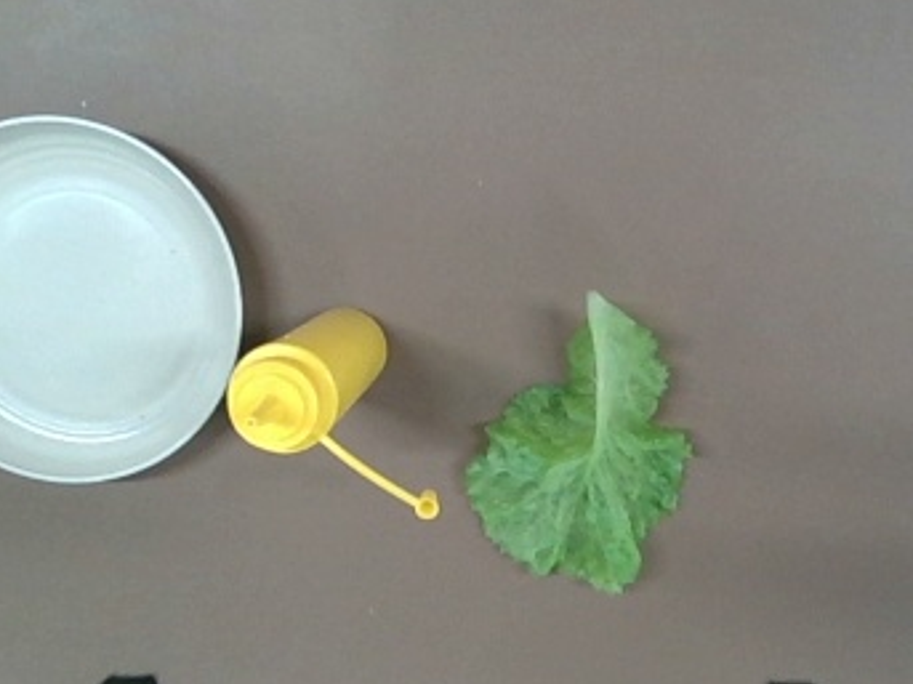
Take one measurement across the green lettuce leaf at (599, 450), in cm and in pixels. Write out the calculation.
Physical size: about 13.8 cm
Edge pixels: (518, 559), (664, 366)
Size in pixels = sqrt((664 - 518)^2 + (559 - 366)^2) = 242 px
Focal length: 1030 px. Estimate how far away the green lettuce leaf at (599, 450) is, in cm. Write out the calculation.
Depth = focal length * physical size / size in pixels = 1030 * 13.8 / 242 = 58.7 cm
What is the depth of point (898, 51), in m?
0.541
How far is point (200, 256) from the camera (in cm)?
55.8
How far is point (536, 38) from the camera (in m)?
0.546
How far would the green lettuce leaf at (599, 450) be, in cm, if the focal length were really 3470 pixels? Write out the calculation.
Depth = focal length * physical size / size in pixels = 3470 * 13.8 / 242 = 197.9 cm
